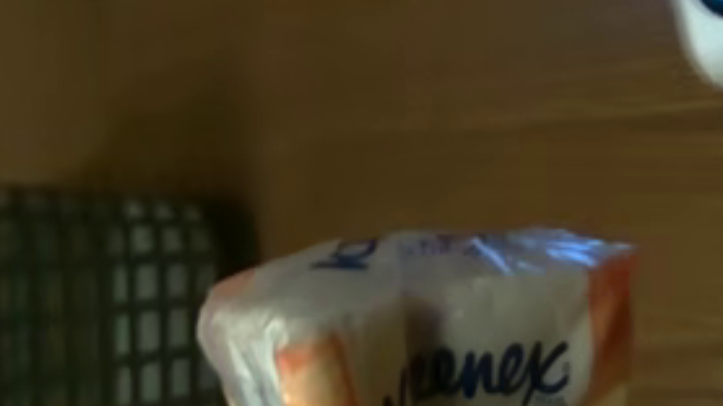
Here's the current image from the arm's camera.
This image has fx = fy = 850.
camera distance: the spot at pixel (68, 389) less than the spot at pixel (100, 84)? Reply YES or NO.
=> YES.
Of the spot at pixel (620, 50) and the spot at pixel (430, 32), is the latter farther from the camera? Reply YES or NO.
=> YES.
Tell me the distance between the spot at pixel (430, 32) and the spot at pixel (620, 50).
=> Approximately 133 millimeters.
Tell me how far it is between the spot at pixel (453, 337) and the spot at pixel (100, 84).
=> Roughly 902 millimeters in a straight line.
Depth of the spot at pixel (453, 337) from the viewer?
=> I'd estimate 89 millimeters.
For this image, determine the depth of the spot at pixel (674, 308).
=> I'd say 355 millimeters.
